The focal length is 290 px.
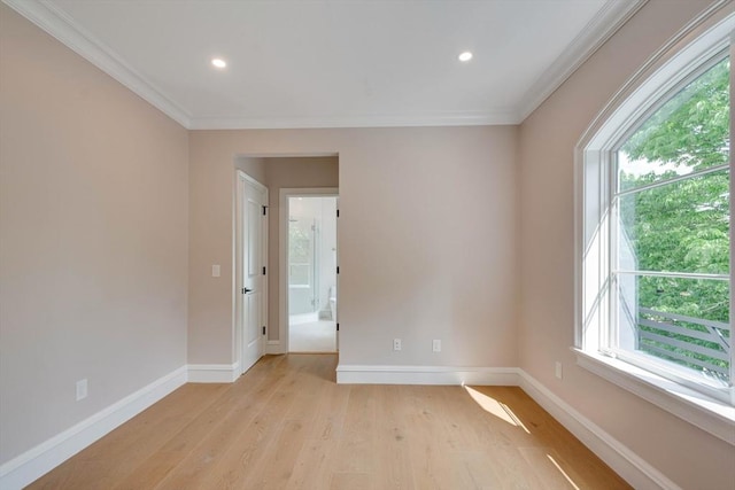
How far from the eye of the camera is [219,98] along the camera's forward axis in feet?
8.55

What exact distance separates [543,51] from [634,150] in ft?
2.95

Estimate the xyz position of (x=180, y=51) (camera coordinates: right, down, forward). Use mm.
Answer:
(-1281, -1332, 2006)

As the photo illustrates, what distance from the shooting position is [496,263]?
2.87 meters

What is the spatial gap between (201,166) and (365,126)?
5.65ft

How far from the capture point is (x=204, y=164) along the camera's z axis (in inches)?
118

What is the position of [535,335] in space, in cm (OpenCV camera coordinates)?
(147, 79, 255)

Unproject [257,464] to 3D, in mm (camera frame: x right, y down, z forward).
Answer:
(-665, 1331, 1773)

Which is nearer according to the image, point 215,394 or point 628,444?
point 628,444

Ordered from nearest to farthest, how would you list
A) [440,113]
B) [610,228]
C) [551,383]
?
[610,228] → [551,383] → [440,113]

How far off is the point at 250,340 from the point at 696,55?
403cm

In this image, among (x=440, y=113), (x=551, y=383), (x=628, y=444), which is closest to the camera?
(x=628, y=444)

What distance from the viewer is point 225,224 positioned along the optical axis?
296cm

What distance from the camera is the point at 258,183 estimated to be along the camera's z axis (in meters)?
3.54

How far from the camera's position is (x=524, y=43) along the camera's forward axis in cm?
194

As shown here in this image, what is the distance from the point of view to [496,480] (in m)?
1.65

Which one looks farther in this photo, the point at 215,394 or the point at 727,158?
the point at 215,394

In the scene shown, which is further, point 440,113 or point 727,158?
point 440,113

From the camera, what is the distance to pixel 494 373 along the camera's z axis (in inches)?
112

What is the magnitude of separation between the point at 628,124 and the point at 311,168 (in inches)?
123

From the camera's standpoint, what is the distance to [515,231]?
9.41ft

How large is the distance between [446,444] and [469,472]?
0.84 feet

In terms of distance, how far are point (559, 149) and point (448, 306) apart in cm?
163
